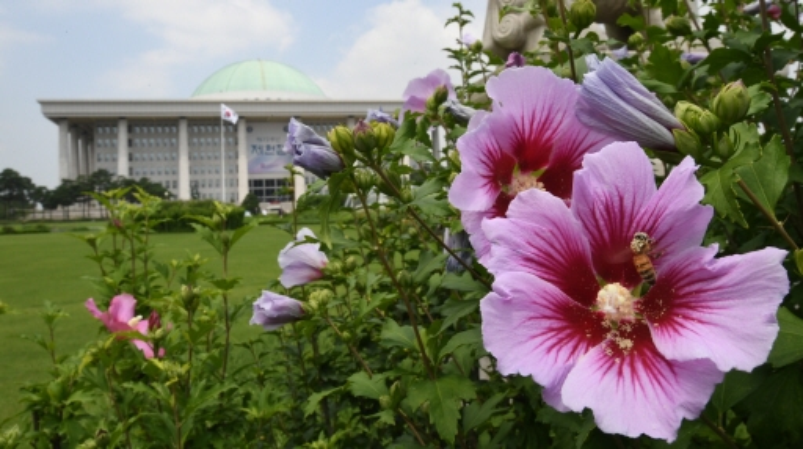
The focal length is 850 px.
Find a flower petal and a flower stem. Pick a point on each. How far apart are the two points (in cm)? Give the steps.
Flower petal: pixel (640, 390), depth ≈ 26.2 cm
Flower stem: pixel (397, 284), depth ≈ 44.3 cm
Difference in the image plane ≈ 7.9 cm
Depth difference = 44.3 − 26.2 = 18.1 cm
Straight-line distance = √(difference in the image plane² + depth difference²) = √(7.9² + 18.1²) = 19.7 cm
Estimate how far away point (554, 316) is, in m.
0.277
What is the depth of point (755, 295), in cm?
25.4
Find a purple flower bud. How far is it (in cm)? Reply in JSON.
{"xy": [624, 107], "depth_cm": 28.8}
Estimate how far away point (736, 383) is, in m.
0.336
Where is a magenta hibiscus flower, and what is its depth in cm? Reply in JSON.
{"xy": [601, 310], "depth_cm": 28.0}
